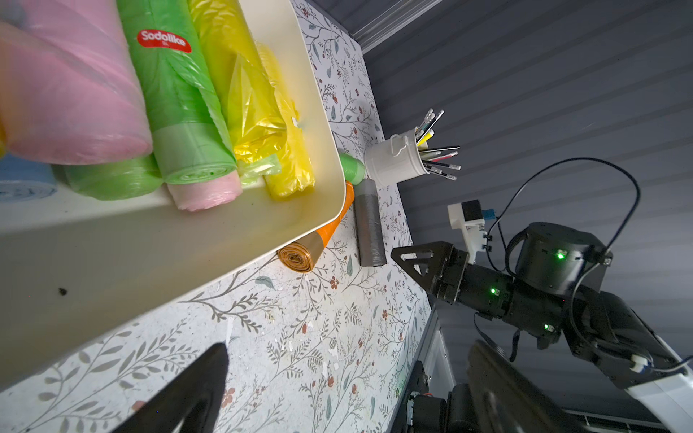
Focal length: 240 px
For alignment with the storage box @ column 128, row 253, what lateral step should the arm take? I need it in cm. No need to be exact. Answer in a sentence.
Lining my fingers up with the storage box takes a sideways move of 15cm to the left.
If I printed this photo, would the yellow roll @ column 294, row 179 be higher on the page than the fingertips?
Yes.
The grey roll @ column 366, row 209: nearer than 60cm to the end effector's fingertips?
Yes.
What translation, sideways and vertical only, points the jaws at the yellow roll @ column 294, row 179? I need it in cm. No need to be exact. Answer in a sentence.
The horizontal and vertical correction to target the yellow roll @ column 294, row 179 is 6cm to the left and 0cm up.
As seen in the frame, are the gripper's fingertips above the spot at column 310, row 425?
Yes.
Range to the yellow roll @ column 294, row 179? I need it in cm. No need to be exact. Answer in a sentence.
By my estimate, the yellow roll @ column 294, row 179 is 26cm from the camera.
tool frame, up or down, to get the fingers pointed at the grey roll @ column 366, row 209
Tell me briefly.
Move the gripper down.
